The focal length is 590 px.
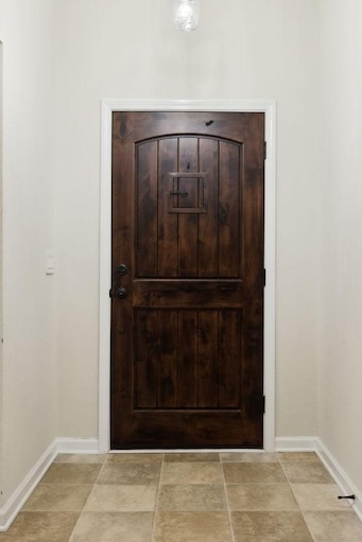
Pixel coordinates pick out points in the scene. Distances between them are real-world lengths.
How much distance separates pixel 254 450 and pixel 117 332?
1.09 m

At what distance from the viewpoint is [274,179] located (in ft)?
11.5

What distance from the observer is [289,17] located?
11.5ft

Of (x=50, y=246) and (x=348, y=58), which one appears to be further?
(x=50, y=246)

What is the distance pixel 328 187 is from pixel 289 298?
72 cm

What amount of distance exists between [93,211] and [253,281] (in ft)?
3.44

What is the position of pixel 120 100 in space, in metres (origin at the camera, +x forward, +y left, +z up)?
(3.50, 0.36, 1.03)

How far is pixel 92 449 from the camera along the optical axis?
3555mm

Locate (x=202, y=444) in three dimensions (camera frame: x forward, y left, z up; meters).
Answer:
(3.57, -0.13, -1.05)

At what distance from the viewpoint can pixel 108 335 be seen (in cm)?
354

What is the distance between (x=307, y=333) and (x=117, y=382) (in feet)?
3.90

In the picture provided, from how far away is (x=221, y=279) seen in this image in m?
3.54

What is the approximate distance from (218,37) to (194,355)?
193 cm

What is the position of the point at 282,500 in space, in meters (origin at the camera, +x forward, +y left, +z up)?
(2.82, -0.49, -1.09)

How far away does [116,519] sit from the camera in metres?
2.64

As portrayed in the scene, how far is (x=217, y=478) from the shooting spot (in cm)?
310

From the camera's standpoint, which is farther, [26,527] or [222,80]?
[222,80]

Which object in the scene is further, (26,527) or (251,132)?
(251,132)

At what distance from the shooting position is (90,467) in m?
3.32

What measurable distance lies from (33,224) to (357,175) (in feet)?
5.38

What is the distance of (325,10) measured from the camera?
3.28m
